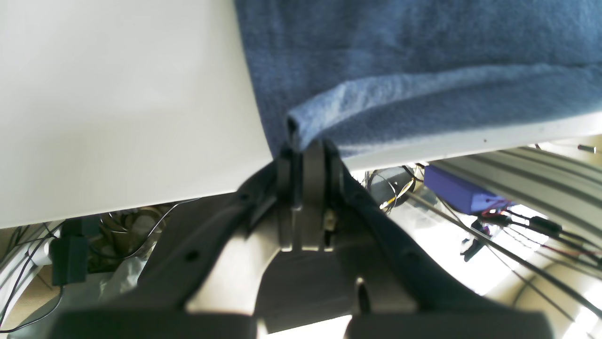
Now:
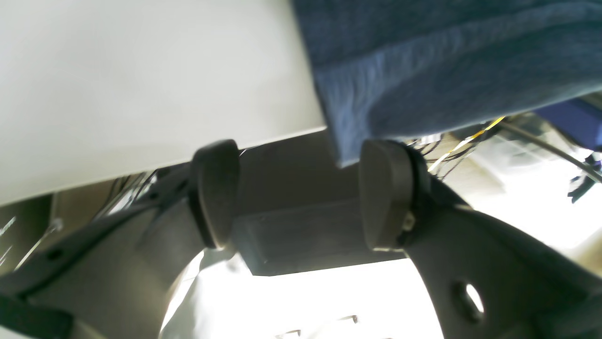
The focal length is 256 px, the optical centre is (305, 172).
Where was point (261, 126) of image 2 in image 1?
[219, 180]
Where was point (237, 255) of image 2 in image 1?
hidden
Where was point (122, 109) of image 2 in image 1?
[88, 155]
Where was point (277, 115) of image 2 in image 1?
[233, 172]
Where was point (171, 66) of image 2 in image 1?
[148, 126]
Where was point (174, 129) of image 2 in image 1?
[137, 176]
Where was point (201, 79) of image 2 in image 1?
[173, 139]
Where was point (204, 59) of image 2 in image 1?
[179, 124]
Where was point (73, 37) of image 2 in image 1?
[59, 91]
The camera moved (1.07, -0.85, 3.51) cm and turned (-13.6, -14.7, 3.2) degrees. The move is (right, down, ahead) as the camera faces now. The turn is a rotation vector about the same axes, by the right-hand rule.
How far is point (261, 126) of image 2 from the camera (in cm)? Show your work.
In image 1: (219, 180)
Lens distortion: small
With the camera's turn undone = (219, 180) rotated by (13.6, 14.7, -3.2) degrees = (286, 122)
Disparity in x = 286 - 261 = 25 px
Pixels from centre = 286 - 305 = -19 px
Depth = (focal length * move right - pixels from centre * move ahead) / disparity = (256 * 1.07 - (-19) * 3.51) / 25 = (273.92 - (-66.69)) / 25 = 340.61 / 25 = 13.6 cm
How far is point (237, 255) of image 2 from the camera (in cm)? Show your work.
In image 1: hidden, so can't triangulate
Depth: about 63.5 cm
